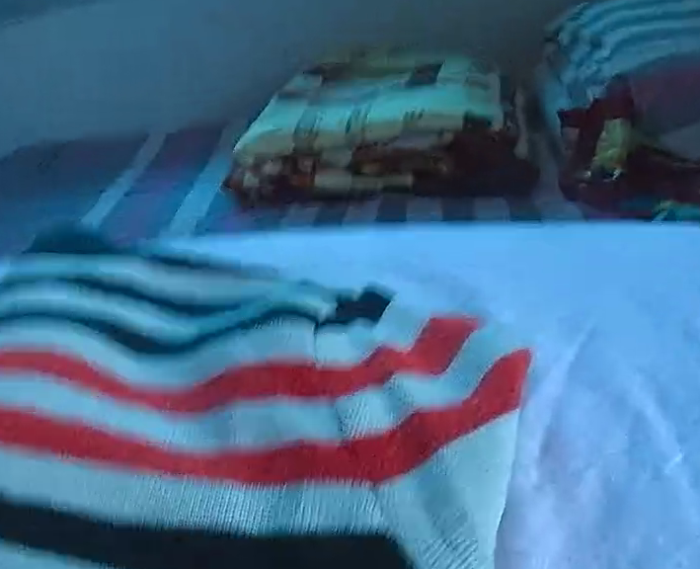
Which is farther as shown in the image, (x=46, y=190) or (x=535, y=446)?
(x=46, y=190)

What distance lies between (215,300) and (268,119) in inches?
39.29

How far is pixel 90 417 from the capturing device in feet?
0.76

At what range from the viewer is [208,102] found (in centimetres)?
171.3

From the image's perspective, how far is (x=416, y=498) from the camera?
7.80 inches

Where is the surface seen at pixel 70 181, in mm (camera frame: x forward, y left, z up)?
(1457, 575, 237)

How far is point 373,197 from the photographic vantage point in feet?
3.81

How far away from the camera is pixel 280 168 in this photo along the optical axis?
1162 millimetres

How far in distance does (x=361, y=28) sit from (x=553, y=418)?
1.53 m

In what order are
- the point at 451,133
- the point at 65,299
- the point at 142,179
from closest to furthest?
the point at 65,299
the point at 451,133
the point at 142,179

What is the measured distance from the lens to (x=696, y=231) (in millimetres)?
425

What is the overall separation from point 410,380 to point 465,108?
961mm

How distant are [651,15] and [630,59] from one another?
0.20 metres

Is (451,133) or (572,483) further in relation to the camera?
(451,133)

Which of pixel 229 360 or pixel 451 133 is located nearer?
pixel 229 360

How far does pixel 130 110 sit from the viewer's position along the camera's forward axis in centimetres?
171.4

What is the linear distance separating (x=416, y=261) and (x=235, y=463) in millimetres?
213

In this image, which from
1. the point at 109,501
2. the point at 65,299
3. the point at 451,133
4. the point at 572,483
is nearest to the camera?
the point at 109,501

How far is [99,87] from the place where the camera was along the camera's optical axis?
1694 millimetres

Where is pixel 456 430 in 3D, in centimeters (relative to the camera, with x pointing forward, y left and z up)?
(22.6, -3.4, -4.5)

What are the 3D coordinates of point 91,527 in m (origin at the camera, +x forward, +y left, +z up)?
(0.189, 0.073, -0.066)

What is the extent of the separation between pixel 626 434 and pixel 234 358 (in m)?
0.15

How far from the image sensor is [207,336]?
279mm
